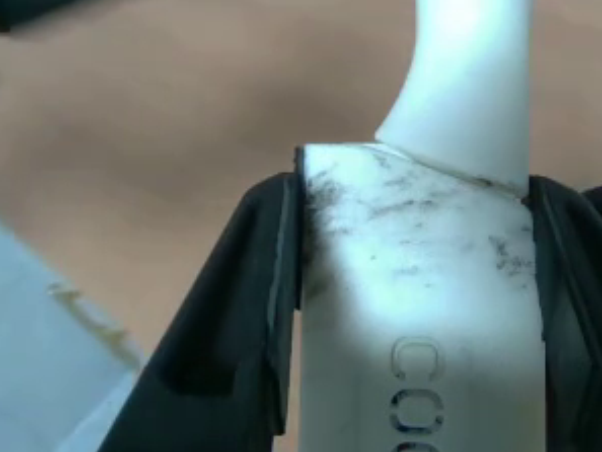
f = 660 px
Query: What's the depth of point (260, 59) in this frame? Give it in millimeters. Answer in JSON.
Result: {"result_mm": 754}
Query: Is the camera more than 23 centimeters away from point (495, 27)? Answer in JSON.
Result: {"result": false}
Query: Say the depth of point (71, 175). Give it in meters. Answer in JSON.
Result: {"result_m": 0.689}
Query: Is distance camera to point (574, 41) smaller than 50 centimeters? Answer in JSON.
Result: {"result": false}
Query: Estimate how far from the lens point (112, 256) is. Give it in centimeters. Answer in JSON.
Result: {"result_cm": 60.3}
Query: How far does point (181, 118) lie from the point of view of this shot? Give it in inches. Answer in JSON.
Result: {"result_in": 28.0}
